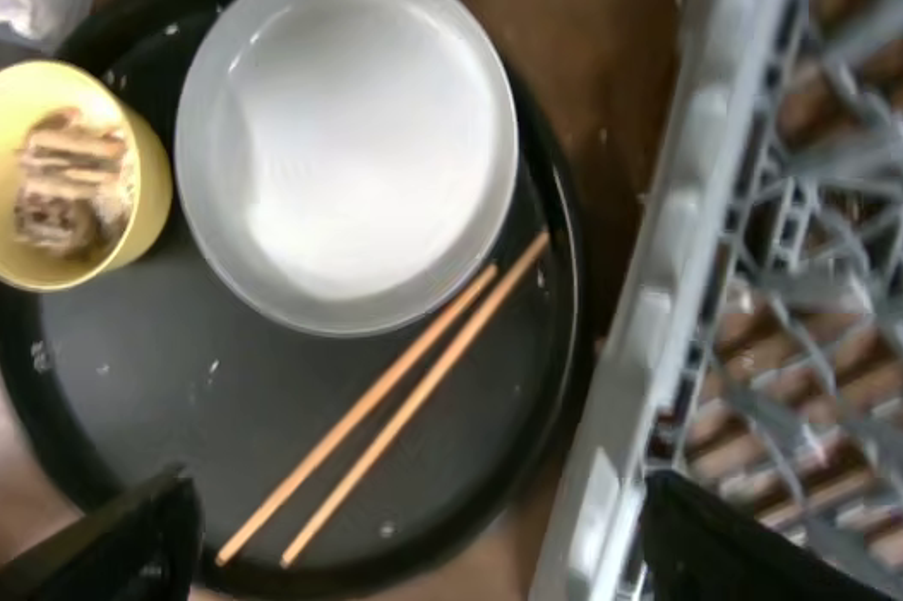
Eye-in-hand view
How far should I advance the hand so its fingertips are level with the grey rack at [802, 242]? I need it in cm. -> 17.4
Relative to my gripper, is the pale plate at [348, 148] on the left or the right? -> left
Operator check: the large round black tray at [136, 396] left or right of TCP? -> left
Looking down the gripper's axis, how far ahead of the tips is the pale plate at [348, 148]? I need it in cm. -> 23.3
